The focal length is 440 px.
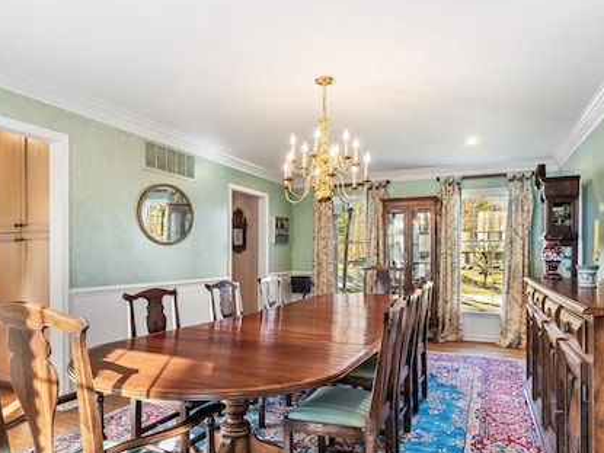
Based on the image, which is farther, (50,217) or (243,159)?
(243,159)

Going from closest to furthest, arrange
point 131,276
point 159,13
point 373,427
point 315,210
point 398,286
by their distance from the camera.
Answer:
point 373,427 < point 159,13 < point 131,276 < point 398,286 < point 315,210

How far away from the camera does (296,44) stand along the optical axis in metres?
2.67

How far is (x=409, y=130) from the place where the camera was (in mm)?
4473

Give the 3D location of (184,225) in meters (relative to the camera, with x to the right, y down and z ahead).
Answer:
(-1.29, -0.01, 4.75)

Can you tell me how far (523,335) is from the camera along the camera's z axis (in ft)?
18.4

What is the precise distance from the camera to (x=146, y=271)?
4.19 metres

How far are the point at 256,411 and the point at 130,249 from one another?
1.90m

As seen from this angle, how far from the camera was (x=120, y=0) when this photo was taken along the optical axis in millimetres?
2232

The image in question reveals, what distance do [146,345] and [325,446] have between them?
42.3 inches

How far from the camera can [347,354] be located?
1.90 m

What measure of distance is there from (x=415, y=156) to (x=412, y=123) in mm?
1451

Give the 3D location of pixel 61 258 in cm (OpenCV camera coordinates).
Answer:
(-189, 26, 337)

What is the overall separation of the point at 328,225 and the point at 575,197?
3.47 m

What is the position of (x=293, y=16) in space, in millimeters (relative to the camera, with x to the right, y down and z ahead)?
(-50, -1091, 2373)

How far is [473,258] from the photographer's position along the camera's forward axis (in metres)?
6.22

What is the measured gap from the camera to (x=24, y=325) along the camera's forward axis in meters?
1.11

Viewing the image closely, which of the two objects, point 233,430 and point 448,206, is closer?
point 233,430

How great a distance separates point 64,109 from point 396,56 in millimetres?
2547

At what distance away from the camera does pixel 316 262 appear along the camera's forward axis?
6938 mm

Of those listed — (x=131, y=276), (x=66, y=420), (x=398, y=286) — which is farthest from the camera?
(x=398, y=286)

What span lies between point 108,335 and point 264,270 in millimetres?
2951

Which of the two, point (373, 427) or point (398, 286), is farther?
point (398, 286)
